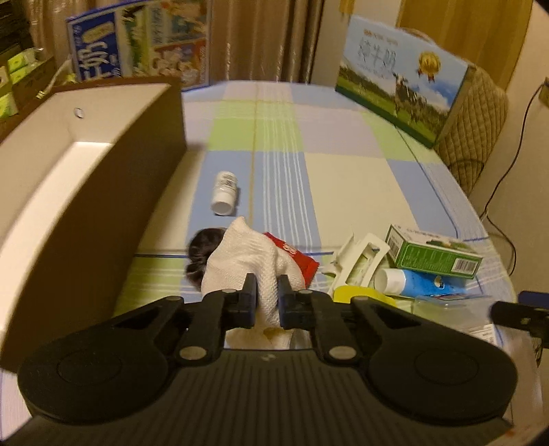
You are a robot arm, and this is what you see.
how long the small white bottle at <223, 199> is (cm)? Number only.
5
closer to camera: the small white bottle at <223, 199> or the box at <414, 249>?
box
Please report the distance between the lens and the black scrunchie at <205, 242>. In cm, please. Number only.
22
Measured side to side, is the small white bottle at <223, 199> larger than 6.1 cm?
No
